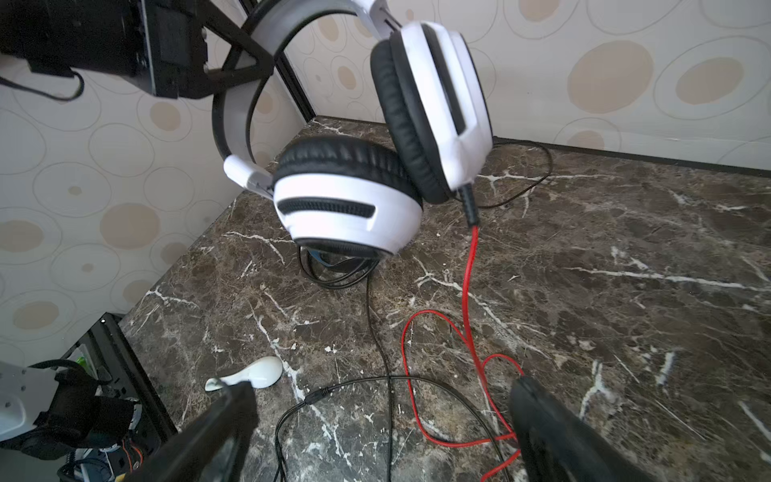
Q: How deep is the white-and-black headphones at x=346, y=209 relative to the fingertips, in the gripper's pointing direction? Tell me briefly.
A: 7.3 centimeters from the fingertips.
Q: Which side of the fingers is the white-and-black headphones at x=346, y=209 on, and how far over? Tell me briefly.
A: Something like 1.8 centimeters to the left.
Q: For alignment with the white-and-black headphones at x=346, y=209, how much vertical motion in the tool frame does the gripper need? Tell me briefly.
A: That's 3.5 centimeters up, gripper frame.
